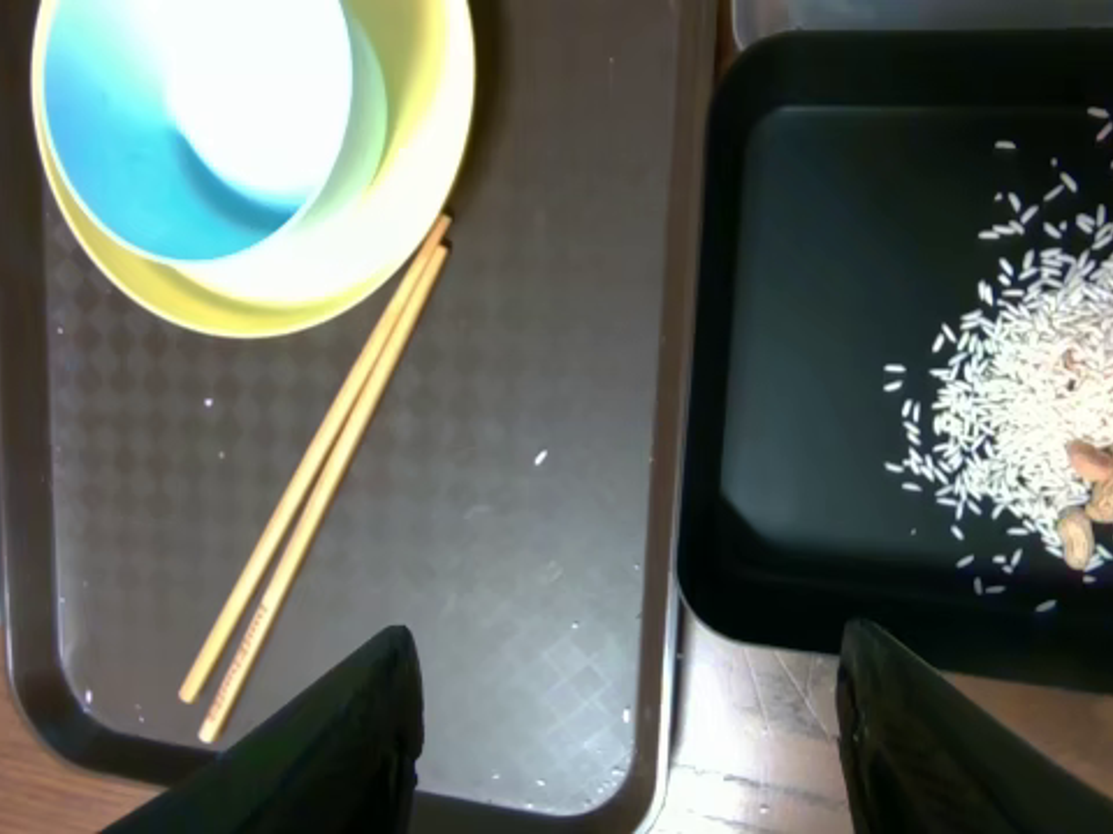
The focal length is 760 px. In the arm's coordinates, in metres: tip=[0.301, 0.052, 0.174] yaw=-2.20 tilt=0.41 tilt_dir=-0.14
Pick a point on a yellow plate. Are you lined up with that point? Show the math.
Yellow plate: pixel (423, 54)
Going straight down, the gripper lands at: (715, 478)
Gap right in the image ~ -0.106 m
Gap up in the image ~ 0.152 m
Image right, in the arm's axes = (cos(yaw), sin(yaw)) = (cos(-2.20), sin(-2.20)) = (-0.589, -0.808)
Image up, in the arm's axes = (-sin(yaw), cos(yaw)) = (0.808, -0.589)
Move = gap right * image right + gap up * image up = -0.106 * (-0.589, -0.808) + 0.152 * (0.808, -0.589) = (0.185, -0.004) m
Goal = tip + move = (0.301, 0.052) + (0.185, -0.004) = (0.486, 0.048) m
Distance to move = sqrt(0.185**2 + (-0.004)**2) = 0.185 m
Lined up (within 0.02 m)? 0.185 >= 0.02, so no
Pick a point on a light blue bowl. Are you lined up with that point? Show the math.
Light blue bowl: pixel (200, 89)
Going straight down, the gripper lands at: (715, 478)
Gap right in the image ~ -0.205 m
Gap up in the image ~ 0.149 m
Image right, in the arm's axes = (cos(yaw), sin(yaw)) = (cos(-2.20), sin(-2.20)) = (-0.589, -0.808)
Image up, in the arm's axes = (-sin(yaw), cos(yaw)) = (0.808, -0.589)
Move = gap right * image right + gap up * image up = -0.205 * (-0.589, -0.808) + 0.149 * (0.808, -0.589) = (0.241, 0.078) m
Goal = tip + move = (0.301, 0.052) + (0.241, 0.078) = (0.542, 0.130) m
Distance to move = sqrt(0.241**2 + 0.078**2) = 0.253 m
Lined up (within 0.02 m)? 0.253 >= 0.02, so no
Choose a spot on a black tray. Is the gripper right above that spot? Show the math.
Black tray: pixel (861, 116)
Going straight down, the gripper lands at: (715, 478)
Gap right in the image ~ 0.047 m
Gap up in the image ~ 0.124 m
Image right, in the arm's axes = (cos(yaw), sin(yaw)) = (cos(-2.20), sin(-2.20)) = (-0.589, -0.808)
Image up, in the arm's axes = (-sin(yaw), cos(yaw)) = (0.808, -0.589)
Move = gap right * image right + gap up * image up = 0.047 * (-0.589, -0.808) + 0.124 * (0.808, -0.589) = (0.073, -0.111) m
Goal = tip + move = (0.301, 0.052) + (0.073, -0.111) = (0.374, -0.059) m
Distance to move = sqrt(0.073**2 + (-0.111)**2) = 0.133 m
Lined up (within 0.02 m)? 0.133 >= 0.02, so no
